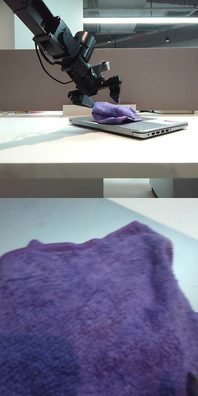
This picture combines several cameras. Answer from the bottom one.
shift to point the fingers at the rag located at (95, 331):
0.3 cm to the left, then 0.6 cm up
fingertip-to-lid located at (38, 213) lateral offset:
6.7 cm to the left
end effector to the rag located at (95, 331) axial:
2.6 cm
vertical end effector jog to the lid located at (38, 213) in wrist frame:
4.3 cm up
